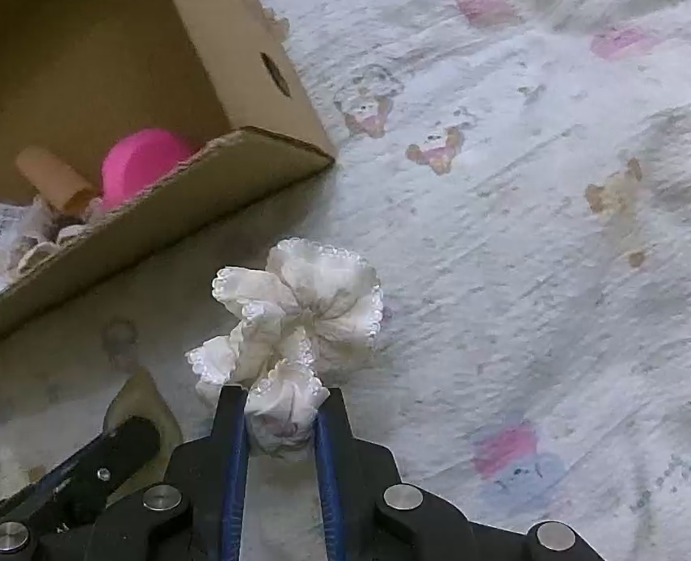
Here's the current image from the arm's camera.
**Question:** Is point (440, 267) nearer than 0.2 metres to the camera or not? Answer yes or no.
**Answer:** yes

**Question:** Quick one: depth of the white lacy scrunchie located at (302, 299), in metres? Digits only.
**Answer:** 0.121

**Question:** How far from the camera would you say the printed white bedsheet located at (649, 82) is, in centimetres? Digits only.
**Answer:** 13.3

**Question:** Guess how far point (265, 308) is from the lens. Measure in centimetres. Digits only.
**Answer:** 12.0

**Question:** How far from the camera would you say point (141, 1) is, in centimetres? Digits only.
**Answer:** 20.9

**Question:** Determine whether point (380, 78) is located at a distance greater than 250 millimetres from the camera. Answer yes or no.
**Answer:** no

